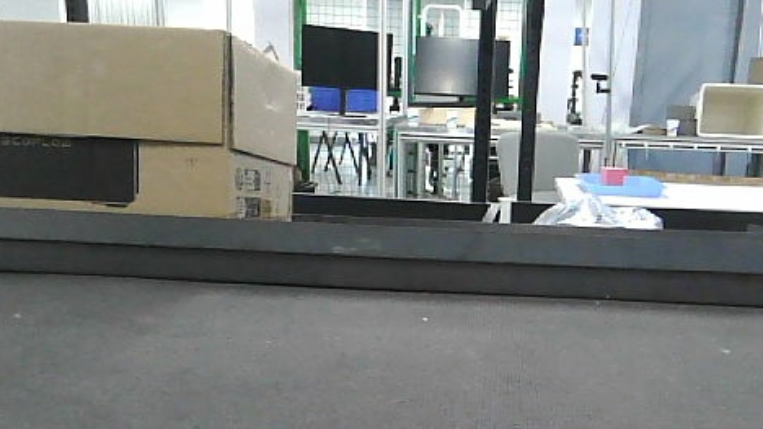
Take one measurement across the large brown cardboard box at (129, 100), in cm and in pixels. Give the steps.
Real size ≈ 20.4 cm
Edge pixels: (124, 208), (133, 28)
Size in pixels = √((133 - 124)² + (208 - 28)²) = 180 px
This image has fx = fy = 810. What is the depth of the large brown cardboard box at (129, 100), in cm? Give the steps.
Distance = focal length · real size / size in pixels = 810 · 20.4 / 180 = 91.8 cm
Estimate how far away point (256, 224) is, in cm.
91.9
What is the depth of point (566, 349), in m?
0.754
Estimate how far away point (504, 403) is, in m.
0.625
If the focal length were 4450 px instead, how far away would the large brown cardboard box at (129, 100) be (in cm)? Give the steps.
Distance = focal length · real size / size in pixels = 4450 · 20.4 / 180 = 504.3 cm
